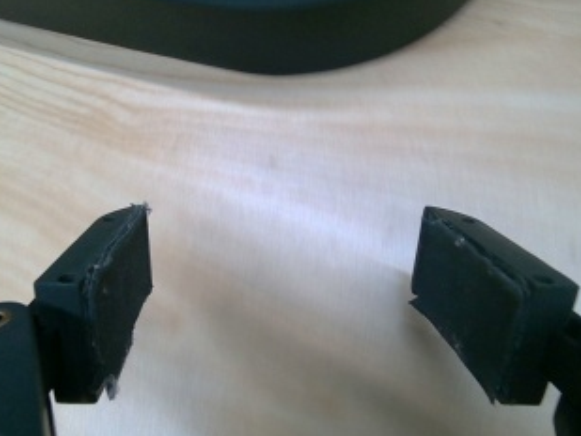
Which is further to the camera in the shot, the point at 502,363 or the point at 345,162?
the point at 345,162

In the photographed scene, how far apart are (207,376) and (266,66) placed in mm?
109

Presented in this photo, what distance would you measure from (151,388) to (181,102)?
104 millimetres

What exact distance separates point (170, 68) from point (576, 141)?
14.4 centimetres

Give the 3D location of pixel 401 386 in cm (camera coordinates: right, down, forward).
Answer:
(2.7, 4.2, 10.4)

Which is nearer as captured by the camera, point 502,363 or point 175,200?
point 502,363

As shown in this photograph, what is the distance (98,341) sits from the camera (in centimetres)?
6.8

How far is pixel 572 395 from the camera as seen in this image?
67 mm

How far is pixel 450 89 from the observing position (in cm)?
14.3

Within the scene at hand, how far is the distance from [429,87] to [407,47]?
2.0cm

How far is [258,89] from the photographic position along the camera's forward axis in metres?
0.154

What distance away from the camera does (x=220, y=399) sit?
0.351 feet

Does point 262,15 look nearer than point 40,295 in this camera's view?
No

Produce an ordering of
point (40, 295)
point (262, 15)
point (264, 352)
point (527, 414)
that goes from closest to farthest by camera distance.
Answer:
point (40, 295) → point (527, 414) → point (264, 352) → point (262, 15)

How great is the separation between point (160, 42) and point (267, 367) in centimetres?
13.2

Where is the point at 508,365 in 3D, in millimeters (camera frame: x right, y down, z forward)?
(36, 25, 72)

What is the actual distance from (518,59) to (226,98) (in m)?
0.101

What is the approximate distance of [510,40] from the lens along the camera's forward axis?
0.149 metres

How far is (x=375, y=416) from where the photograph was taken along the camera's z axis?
102 millimetres

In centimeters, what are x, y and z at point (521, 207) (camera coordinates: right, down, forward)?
(6.5, -0.3, 12.2)

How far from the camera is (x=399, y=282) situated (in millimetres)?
116

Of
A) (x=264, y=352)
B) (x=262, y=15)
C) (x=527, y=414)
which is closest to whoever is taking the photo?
(x=527, y=414)

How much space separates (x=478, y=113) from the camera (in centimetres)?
13.7
